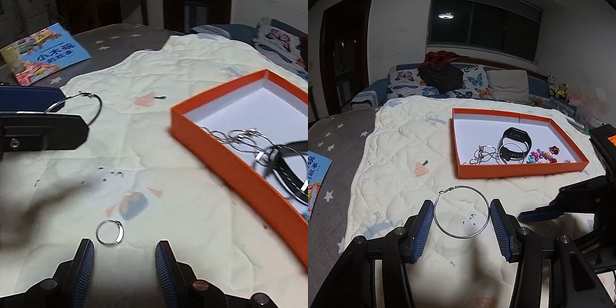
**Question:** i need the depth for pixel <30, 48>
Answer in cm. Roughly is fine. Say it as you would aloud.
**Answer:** Thirty-two centimetres

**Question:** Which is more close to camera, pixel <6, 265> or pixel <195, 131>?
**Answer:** Pixel <6, 265>

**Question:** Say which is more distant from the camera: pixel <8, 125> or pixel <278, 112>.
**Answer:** Pixel <278, 112>

